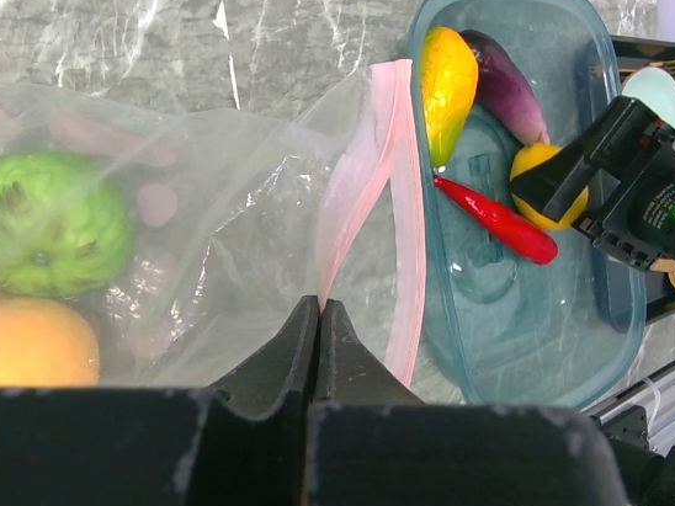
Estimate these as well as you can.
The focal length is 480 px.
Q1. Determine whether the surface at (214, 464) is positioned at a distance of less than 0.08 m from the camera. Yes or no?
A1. Yes.

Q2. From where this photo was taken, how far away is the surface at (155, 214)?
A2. Close to 0.316 m.

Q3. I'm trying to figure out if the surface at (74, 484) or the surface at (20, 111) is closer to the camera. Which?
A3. Looks like the surface at (74, 484).

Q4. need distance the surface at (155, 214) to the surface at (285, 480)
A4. Around 0.287 m.

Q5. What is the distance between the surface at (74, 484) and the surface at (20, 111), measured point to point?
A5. Looks like 0.318 m.

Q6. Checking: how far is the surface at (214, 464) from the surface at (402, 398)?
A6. I'd say 0.042 m.

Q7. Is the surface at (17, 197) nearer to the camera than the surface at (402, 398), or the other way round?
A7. The surface at (402, 398), I think.

